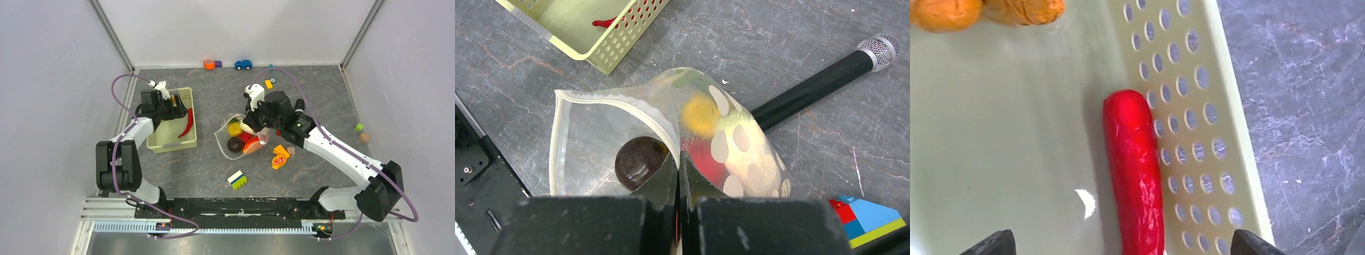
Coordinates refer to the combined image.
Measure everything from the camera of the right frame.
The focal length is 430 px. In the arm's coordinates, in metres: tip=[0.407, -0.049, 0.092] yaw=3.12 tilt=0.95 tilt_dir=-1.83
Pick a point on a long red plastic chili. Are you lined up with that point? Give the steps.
Long red plastic chili: pixel (1132, 204)
Spot straight below the gripper: (1075, 226)
Error right in the image ≈ 0.024 m
Error up in the image ≈ 0.012 m
Image right, in the arm's axes = (cos(yaw), sin(yaw)) = (cos(3.12), sin(3.12)) = (-1.000, 0.022)
Image up, in the arm's axes = (-sin(yaw), cos(yaw)) = (-0.022, -1.000)
Move = error right · image right + error up · image up = 0.024 · (-1.000, 0.022) + 0.012 · (-0.022, -1.000) = (-0.024, -0.011) m
Target = tip + move = (0.407, -0.049) + (-0.024, -0.011) = (0.383, -0.060) m
Distance to move = √((-0.024)² + (-0.011)²) = 0.026 m
Lined up (within 0.02 m)? 0.026 ≥ 0.02, so no
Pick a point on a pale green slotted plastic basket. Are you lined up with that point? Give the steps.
Pale green slotted plastic basket: pixel (1197, 125)
Spot straight below the gripper: (1075, 226)
Error right in the image ≈ 0.041 m
Error up in the image ≈ 0.046 m
Image right, in the arm's axes = (cos(yaw), sin(yaw)) = (cos(3.12), sin(3.12)) = (-1.000, 0.022)
Image up, in the arm's axes = (-sin(yaw), cos(yaw)) = (-0.022, -1.000)
Move = error right · image right + error up · image up = 0.041 · (-1.000, 0.022) + 0.046 · (-0.022, -1.000) = (-0.042, -0.045) m
Target = tip + move = (0.407, -0.049) + (-0.042, -0.045) = (0.365, -0.094) m
Distance to move = √((-0.042)² + (-0.045)²) = 0.062 m
Lined up (within 0.02 m)? 0.062 ≥ 0.02, so no
